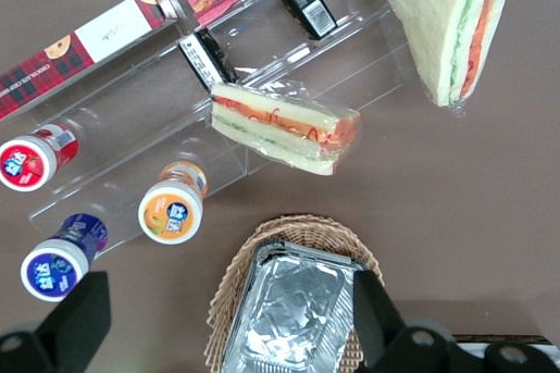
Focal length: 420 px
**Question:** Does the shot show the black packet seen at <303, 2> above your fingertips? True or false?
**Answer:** True.

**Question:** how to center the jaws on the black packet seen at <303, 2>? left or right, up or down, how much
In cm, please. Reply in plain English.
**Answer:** That's 5.0 centimeters to the right and 14.6 centimeters up.

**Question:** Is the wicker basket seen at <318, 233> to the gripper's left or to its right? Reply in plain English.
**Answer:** I'd say right.

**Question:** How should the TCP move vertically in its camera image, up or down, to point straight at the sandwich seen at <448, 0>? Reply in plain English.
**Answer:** Up, in its own frame.

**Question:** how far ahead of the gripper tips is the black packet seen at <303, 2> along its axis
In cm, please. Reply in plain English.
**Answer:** 28.0 centimeters ahead.

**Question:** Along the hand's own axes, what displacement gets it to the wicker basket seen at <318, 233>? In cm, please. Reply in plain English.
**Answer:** In the end effector's frame, the offset from the fingertips to the wicker basket seen at <318, 233> is 8.6 centimeters to the right, 14.2 centimeters down and 41.2 centimeters forward.

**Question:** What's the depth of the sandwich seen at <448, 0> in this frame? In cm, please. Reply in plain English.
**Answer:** 31.8 centimeters or so.

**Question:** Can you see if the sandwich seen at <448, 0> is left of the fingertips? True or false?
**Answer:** False

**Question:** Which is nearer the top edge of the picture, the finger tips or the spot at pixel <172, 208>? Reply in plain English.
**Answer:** The spot at pixel <172, 208> is closer to the top edge than the finger tips.

